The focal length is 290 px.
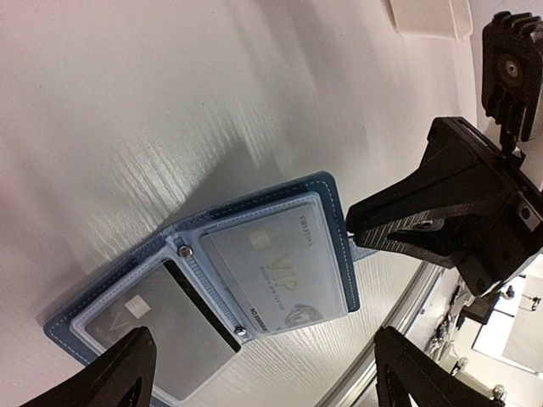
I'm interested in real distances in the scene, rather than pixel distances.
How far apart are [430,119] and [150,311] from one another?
360 millimetres

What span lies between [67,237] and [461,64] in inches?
22.89

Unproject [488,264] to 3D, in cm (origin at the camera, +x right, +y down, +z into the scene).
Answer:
(12.8, 3.8, 12.8)

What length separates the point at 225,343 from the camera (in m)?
0.161

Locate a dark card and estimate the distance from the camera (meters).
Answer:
(182, 318), 0.139 meters

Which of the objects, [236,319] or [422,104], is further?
[422,104]

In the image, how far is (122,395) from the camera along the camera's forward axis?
6.9 cm

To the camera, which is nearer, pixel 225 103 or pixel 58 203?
pixel 58 203

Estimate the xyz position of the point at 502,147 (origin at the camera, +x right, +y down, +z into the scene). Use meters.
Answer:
(0.131, -0.028, 0.119)

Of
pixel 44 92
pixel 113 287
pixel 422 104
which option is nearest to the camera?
pixel 44 92

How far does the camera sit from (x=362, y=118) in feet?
0.701

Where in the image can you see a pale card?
(276, 271)

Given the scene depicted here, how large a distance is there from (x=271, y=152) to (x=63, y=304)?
5.33 inches

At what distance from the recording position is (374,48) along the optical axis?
209mm

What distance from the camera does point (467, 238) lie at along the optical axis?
0.133m

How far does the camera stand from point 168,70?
0.116 m

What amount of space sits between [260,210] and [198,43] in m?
0.083

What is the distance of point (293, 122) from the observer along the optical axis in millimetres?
169

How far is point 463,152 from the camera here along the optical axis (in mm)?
127
